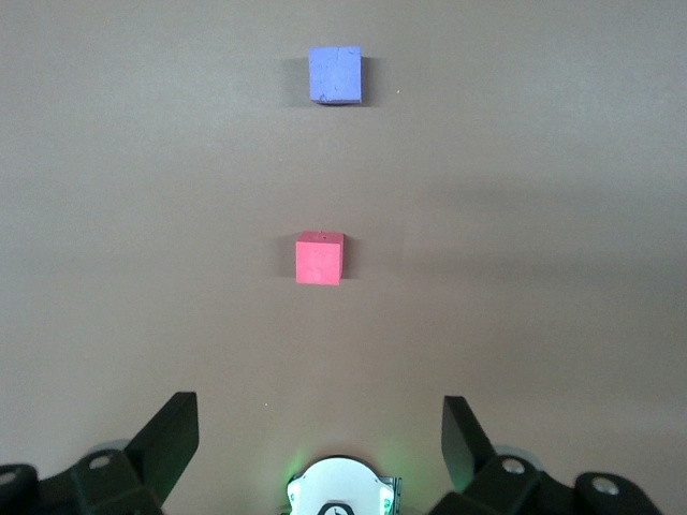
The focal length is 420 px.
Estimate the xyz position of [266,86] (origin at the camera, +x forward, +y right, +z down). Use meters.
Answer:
(0.554, -0.107, -0.235)

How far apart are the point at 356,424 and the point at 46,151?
636 mm

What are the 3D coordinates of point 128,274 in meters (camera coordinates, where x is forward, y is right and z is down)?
(0.644, -0.340, 0.019)

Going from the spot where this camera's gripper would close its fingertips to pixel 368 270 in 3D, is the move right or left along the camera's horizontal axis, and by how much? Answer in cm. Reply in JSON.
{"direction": "right", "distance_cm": 4.3}

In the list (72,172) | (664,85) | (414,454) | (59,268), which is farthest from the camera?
(414,454)

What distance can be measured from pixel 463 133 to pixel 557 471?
1.957 ft

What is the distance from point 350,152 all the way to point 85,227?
416 mm

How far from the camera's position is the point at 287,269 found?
63.0cm

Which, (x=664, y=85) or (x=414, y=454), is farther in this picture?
(x=414, y=454)

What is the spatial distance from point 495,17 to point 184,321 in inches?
24.34

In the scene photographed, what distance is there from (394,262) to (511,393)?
295 millimetres

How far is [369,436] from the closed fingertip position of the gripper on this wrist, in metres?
0.598

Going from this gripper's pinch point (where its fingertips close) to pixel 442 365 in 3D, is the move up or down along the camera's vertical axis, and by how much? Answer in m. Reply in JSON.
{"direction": "down", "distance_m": 0.103}

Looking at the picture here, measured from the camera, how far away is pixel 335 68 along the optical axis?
48.9 centimetres

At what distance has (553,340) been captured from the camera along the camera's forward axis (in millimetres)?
642

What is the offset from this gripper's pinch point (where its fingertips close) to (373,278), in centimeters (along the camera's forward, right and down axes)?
(46.3, 5.0, -3.8)

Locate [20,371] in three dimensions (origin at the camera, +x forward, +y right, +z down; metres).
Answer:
(0.707, -0.559, 0.188)

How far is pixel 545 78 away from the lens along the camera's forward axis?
1.753 ft

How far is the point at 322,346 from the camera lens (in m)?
0.665

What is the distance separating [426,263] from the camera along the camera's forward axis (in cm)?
61.6

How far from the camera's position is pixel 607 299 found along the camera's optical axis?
61.8 cm

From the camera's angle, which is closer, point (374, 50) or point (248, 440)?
point (374, 50)

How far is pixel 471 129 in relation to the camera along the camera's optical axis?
1.830 ft

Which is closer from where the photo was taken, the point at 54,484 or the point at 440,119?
the point at 54,484

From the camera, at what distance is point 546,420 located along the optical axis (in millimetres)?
685

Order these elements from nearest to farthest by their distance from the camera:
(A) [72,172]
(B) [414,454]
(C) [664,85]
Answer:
(C) [664,85] → (A) [72,172] → (B) [414,454]

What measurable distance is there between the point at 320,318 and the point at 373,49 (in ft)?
1.270
